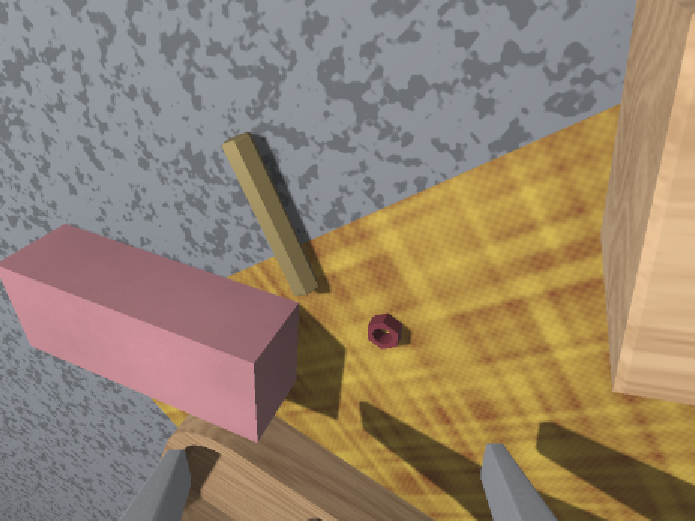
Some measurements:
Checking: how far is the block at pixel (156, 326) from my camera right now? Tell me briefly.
Approximately 146 mm.

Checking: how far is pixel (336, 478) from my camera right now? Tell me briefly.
Approximately 195 mm.

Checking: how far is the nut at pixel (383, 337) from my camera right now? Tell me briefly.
Approximately 151 mm.

